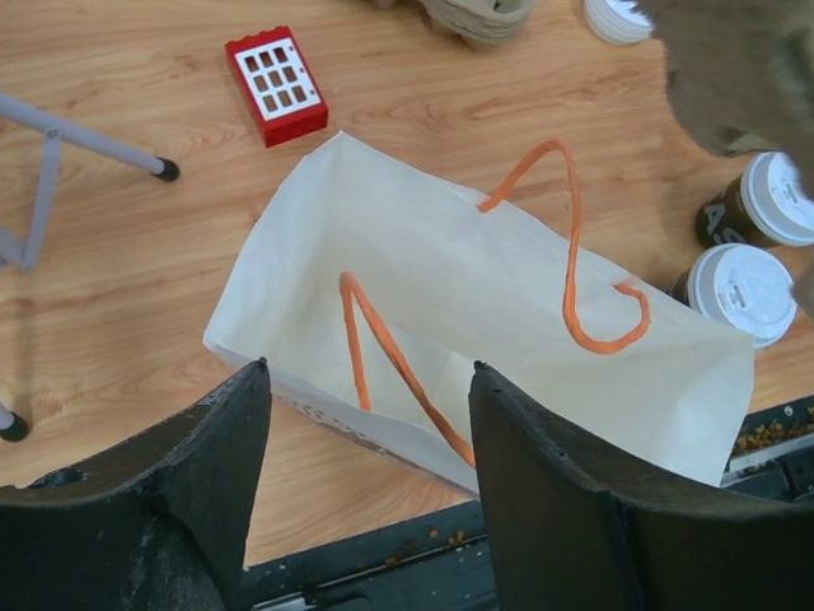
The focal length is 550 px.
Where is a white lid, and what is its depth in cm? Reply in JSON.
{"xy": [737, 280], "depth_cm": 44.2}
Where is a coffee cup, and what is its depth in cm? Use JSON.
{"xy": [759, 213], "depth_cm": 46.9}
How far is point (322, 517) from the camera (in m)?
0.46
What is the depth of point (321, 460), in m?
0.47
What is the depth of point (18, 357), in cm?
45.3
